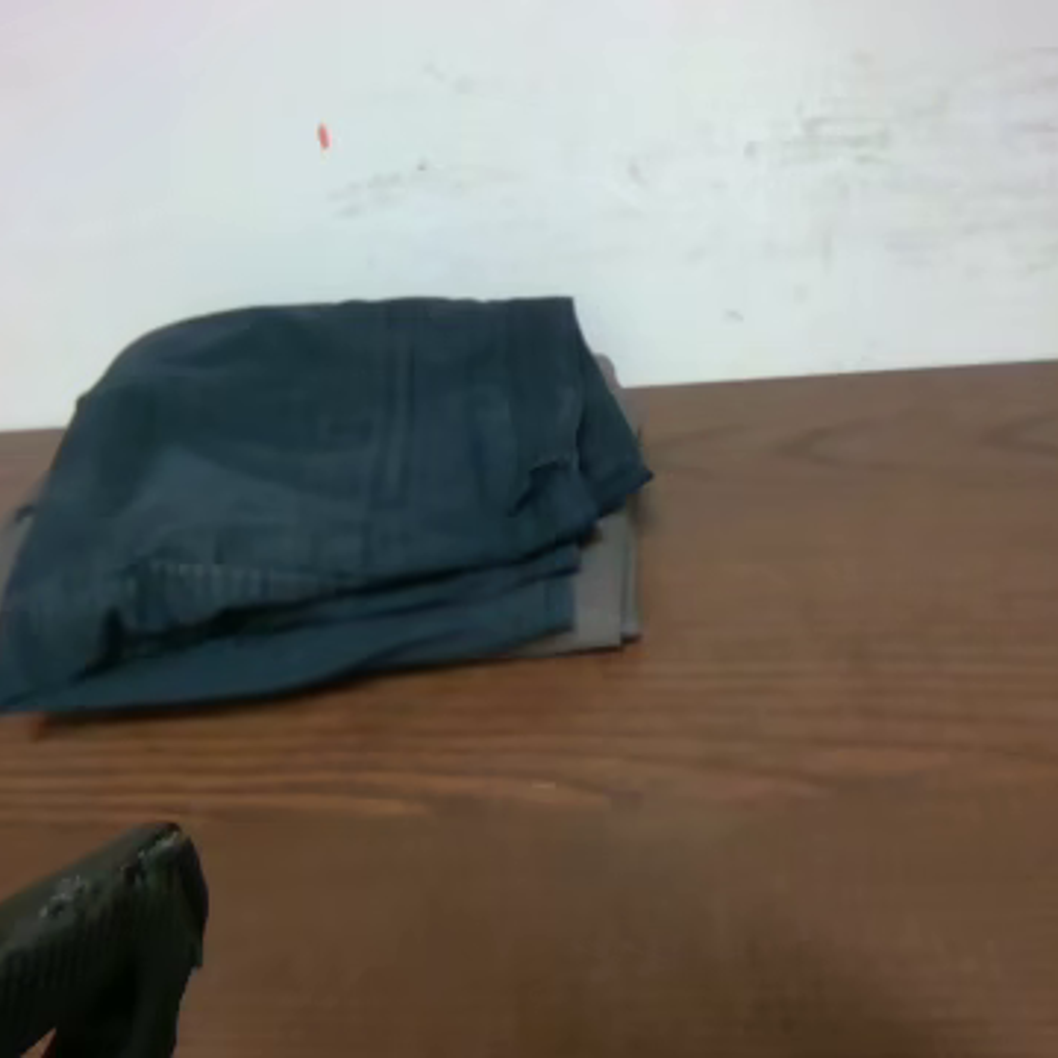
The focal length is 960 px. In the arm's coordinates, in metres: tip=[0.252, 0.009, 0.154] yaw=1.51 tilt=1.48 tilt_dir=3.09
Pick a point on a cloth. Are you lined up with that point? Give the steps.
Cloth: at (339, 471)
Where the gripper would land if it went straight down: below the picture
Gap right in the picture ~ -0.147 m
Gap up in the picture ~ 0.314 m
Picture right, in the arm's axes = (cos(yaw), sin(yaw)) = (cos(1.51), sin(1.51)) = (0.061, 0.998)
Picture up, in the arm's axes = (-sin(yaw), cos(yaw)) = (-0.998, 0.061)
Move = gap right * picture right + gap up * picture up = -0.147 * (0.061, 0.998) + 0.314 * (-0.998, 0.061) = (-0.322, -0.128) m
Goal = tip + move = (0.252, 0.009) + (-0.322, -0.128) = (-0.070, -0.119) m
Length of the move = sqrt((-0.322)**2 + (-0.128)**2) = 0.347 m
Lined up (within 0.02 m)? 0.347 >= 0.02, so no
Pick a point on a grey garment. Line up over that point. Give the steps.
Grey garment: at (606, 621)
Where the gripper would land if it went straight down: below the picture
Gap right in the picture ~ -0.027 m
Gap up in the picture ~ 0.247 m
Picture right, in the arm's axes = (cos(yaw), sin(yaw)) = (cos(1.51), sin(1.51)) = (0.061, 0.998)
Picture up, in the arm's axes = (-sin(yaw), cos(yaw)) = (-0.998, 0.061)
Move = gap right * picture right + gap up * picture up = -0.027 * (0.061, 0.998) + 0.247 * (-0.998, 0.061) = (-0.248, -0.012) m
Goal = tip + move = (0.252, 0.009) + (-0.248, -0.012) = (0.004, -0.003) m
Length of the move = sqrt((-0.248)**2 + (-0.012)**2) = 0.248 m
Lined up already (within 0.02 m)? 0.248 >= 0.02, so no
